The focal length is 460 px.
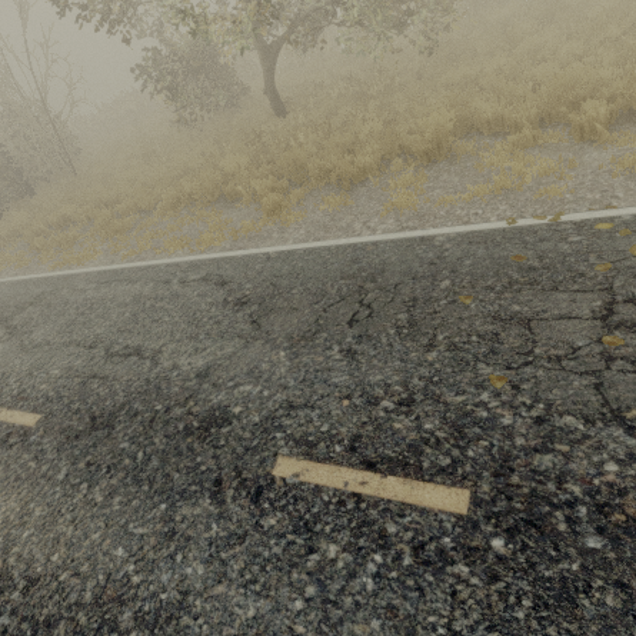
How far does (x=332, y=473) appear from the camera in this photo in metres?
3.62

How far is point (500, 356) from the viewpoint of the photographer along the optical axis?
4.01m

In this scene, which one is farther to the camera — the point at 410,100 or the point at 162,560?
the point at 410,100

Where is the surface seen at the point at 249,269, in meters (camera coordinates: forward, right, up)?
(6.79, -1.06, 0.74)

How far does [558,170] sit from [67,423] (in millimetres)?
7088

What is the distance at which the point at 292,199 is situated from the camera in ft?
27.9

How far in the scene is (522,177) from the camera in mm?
6423

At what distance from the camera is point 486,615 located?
105 inches

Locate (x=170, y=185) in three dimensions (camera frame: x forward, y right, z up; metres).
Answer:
(12.20, -4.10, 3.69)

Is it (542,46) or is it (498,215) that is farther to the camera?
(542,46)

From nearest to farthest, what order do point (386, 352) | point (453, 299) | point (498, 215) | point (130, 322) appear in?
point (386, 352) < point (453, 299) < point (498, 215) < point (130, 322)

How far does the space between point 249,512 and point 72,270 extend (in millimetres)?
8035

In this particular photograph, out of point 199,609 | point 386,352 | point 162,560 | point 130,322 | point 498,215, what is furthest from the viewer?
point 130,322

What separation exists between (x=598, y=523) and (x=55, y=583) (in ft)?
13.0

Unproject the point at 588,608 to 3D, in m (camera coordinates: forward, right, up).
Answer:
(2.57, 1.39, -1.50)

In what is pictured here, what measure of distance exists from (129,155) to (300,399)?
16.4 meters

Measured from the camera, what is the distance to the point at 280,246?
7.12 m

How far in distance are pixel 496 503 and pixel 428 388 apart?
1.09 m

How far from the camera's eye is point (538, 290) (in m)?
4.51

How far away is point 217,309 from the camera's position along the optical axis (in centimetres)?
612

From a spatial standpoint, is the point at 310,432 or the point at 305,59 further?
the point at 305,59

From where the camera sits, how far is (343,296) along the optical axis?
543 cm

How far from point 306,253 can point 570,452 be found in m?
4.29
